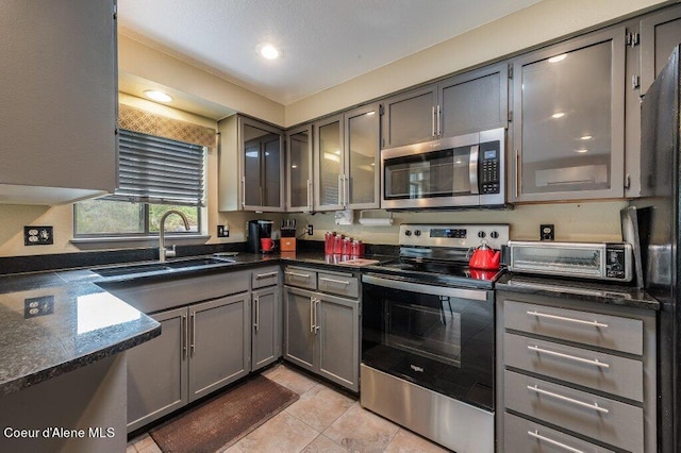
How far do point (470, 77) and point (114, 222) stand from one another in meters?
2.77

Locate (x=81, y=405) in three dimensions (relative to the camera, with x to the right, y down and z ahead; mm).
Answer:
(-722, 500, 784)

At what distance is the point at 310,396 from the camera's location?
2.07 metres

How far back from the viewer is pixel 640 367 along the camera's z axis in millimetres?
1126

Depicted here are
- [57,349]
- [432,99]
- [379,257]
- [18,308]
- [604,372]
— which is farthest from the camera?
[379,257]

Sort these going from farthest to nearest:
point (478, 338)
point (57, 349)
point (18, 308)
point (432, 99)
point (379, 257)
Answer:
point (379, 257)
point (432, 99)
point (478, 338)
point (18, 308)
point (57, 349)

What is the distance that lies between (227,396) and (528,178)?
2489mm

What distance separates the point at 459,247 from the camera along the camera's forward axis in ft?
6.78

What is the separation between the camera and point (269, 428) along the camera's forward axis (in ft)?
5.73

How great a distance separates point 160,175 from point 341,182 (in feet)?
5.02

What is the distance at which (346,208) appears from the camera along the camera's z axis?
246 cm

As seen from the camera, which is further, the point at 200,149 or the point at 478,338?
the point at 200,149

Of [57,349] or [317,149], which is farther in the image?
[317,149]

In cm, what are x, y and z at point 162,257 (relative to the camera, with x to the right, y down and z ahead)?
(-141, 25, 222)

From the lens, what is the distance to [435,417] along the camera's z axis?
1.62 m

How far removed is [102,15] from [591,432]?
2.51m

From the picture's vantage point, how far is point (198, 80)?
2250 mm

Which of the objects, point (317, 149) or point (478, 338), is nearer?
point (478, 338)

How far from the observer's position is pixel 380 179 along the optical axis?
2230 mm

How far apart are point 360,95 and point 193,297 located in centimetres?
204

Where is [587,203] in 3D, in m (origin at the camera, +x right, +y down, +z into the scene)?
(1.47, -0.14, 1.67)

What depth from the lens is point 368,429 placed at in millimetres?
1756

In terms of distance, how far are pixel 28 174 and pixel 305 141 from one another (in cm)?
215
